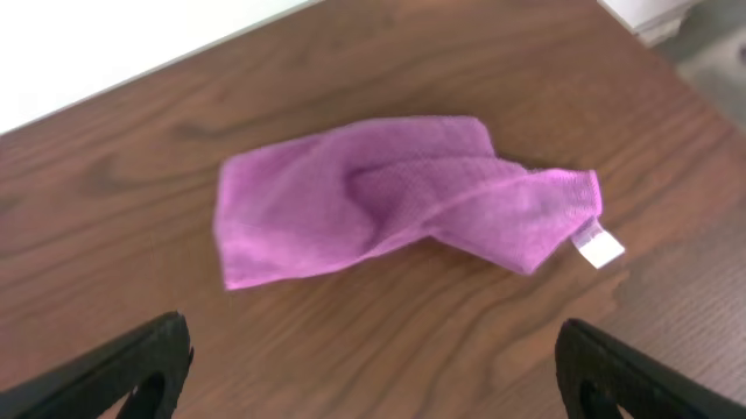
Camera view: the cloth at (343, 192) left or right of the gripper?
left
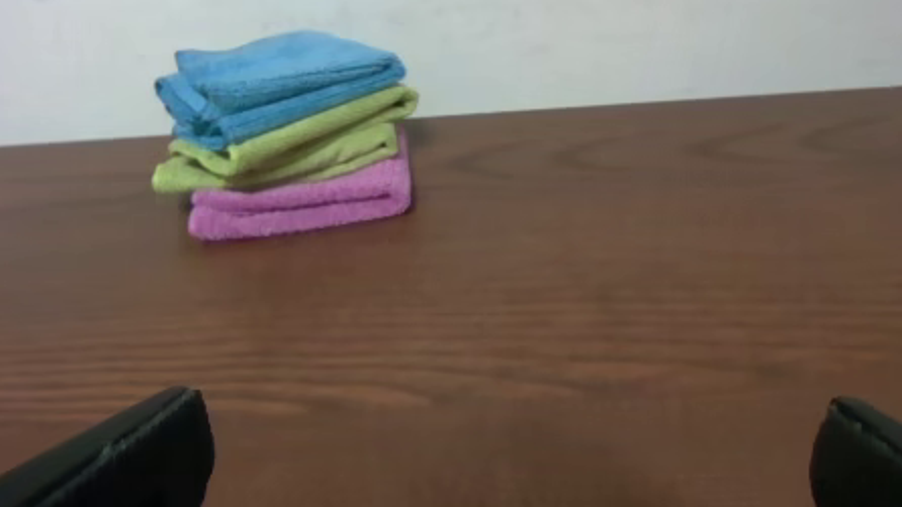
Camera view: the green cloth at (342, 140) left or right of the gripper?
left
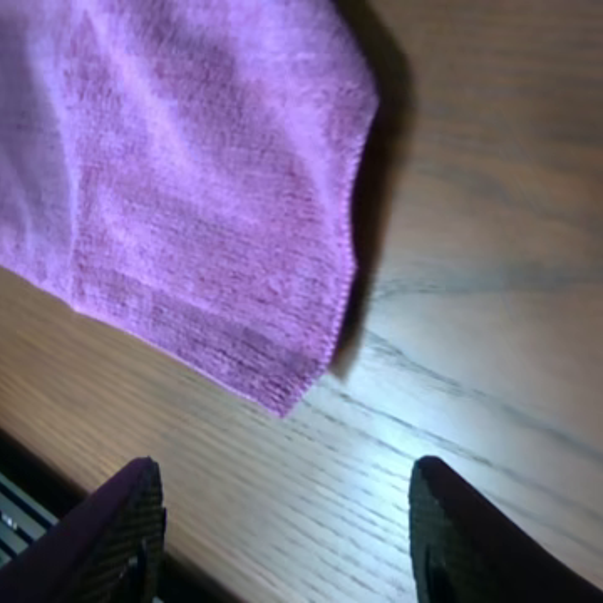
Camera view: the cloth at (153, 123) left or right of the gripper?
left
